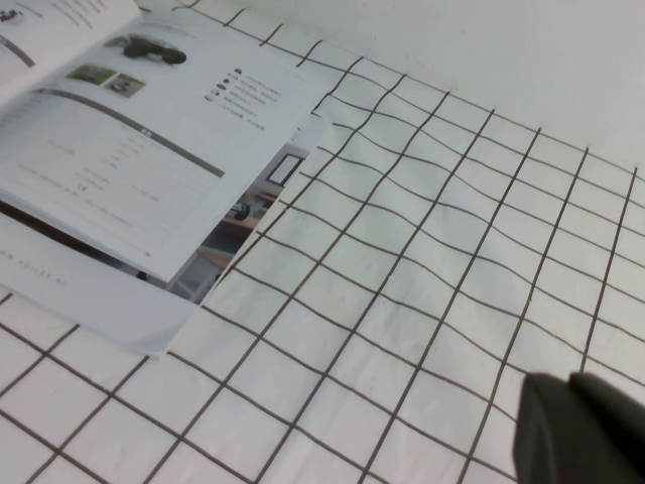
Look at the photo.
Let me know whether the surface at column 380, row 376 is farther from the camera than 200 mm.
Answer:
yes
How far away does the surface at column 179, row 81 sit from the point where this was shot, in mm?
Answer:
534 mm
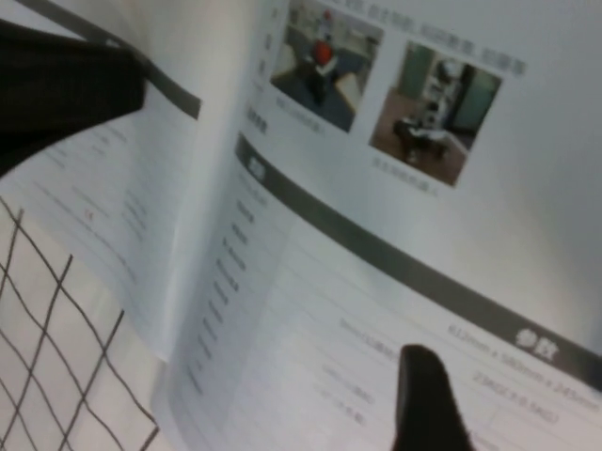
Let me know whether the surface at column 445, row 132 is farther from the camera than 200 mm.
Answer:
no
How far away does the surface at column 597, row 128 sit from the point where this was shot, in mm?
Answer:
125 mm
